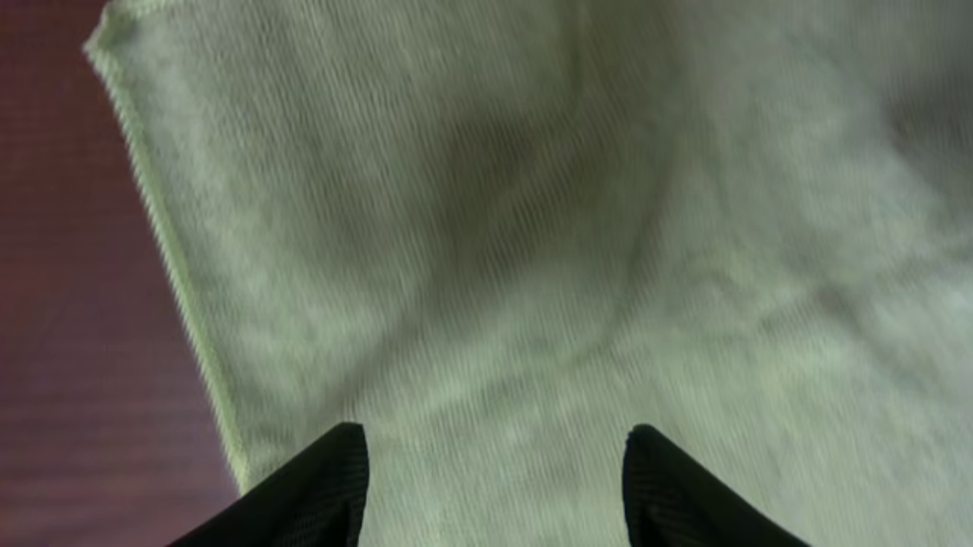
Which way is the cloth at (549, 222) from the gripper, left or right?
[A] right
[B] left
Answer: [A]
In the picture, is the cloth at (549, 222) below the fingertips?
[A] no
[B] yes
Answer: [A]
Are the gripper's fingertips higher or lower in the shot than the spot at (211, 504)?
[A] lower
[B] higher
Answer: [B]
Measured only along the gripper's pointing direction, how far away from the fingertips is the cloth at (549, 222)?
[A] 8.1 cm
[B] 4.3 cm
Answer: [A]
